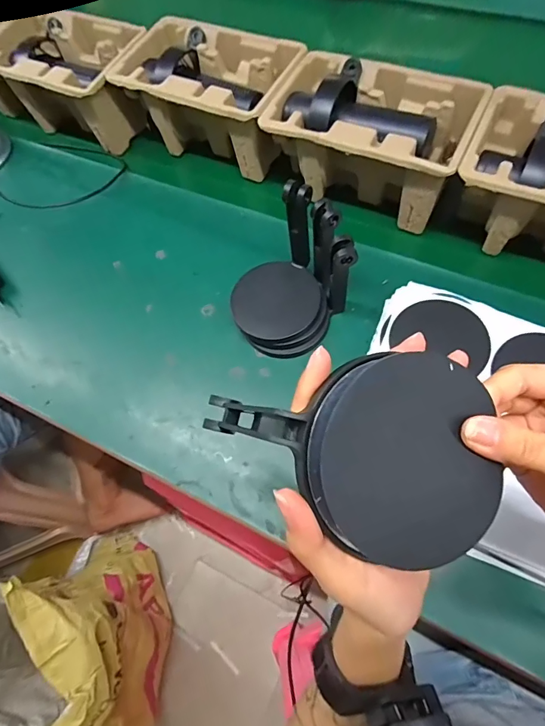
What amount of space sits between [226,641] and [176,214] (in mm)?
972

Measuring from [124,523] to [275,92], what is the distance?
1023 millimetres

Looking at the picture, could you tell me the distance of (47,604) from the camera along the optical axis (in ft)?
1.811

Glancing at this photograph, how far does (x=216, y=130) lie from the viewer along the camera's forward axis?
559 millimetres

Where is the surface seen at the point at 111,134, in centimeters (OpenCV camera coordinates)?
(-23.0, -32.8, 59.9)

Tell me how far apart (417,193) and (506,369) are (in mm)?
317

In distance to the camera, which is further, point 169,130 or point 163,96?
point 169,130

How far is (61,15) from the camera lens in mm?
609

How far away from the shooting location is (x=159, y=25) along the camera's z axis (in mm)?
582

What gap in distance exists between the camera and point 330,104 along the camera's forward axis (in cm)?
45.7

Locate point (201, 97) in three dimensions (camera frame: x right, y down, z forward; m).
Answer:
(-0.083, -0.314, 0.494)

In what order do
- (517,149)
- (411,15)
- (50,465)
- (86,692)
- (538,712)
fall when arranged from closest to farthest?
(538,712) < (517,149) < (86,692) < (411,15) < (50,465)

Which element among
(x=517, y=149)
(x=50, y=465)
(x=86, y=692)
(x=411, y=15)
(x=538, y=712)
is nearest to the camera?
(x=538, y=712)

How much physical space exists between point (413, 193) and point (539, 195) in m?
0.123

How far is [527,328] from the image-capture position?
0.416 metres

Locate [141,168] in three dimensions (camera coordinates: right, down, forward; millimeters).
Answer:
(-195, -290, 624)

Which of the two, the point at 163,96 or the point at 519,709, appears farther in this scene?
the point at 163,96

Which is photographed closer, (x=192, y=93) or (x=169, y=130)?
(x=192, y=93)

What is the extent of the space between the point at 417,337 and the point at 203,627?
41.61 inches

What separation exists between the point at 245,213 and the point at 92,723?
28.77 inches

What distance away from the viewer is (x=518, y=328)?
41.6 cm

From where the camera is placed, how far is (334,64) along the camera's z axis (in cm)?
50.2

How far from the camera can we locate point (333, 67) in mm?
503
